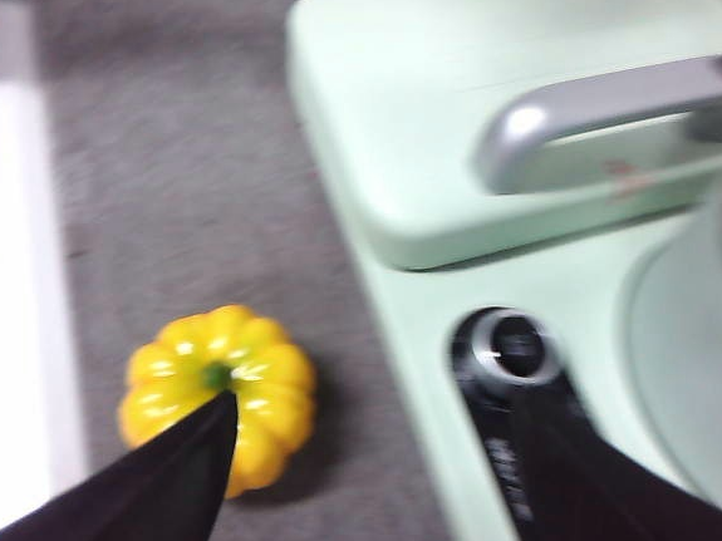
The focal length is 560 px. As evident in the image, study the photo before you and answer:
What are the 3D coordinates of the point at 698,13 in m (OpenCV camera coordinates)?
(0.189, -0.144, 0.313)

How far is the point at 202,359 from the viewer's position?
0.801 ft

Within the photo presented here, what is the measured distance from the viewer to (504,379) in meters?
0.219

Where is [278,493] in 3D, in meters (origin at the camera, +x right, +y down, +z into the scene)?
(-0.038, 0.104, 0.265)

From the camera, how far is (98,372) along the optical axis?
0.940 ft

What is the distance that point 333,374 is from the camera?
29.4 centimetres

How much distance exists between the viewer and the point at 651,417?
0.745ft

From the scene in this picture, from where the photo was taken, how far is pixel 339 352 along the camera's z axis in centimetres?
29.9

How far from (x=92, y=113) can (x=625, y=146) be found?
0.313 meters

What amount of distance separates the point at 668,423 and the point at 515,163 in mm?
118

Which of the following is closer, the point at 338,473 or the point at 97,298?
the point at 338,473

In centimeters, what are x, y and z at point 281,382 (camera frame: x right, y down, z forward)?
(-3.4, 4.8, 24.4)

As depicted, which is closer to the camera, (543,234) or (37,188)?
(543,234)

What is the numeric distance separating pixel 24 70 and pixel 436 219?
30.9 centimetres

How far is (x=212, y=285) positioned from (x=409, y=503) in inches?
6.02

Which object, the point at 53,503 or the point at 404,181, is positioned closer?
the point at 53,503

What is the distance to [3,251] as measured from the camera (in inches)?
12.41

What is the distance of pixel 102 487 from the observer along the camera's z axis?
8.4 centimetres

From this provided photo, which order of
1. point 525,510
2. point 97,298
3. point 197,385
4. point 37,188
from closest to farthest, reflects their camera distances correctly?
point 525,510 < point 197,385 < point 97,298 < point 37,188

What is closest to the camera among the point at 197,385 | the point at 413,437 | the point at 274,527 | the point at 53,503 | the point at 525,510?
the point at 53,503

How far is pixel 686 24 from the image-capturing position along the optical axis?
307 mm

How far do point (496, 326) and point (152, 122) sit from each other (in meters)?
0.260

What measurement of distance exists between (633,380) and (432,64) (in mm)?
173
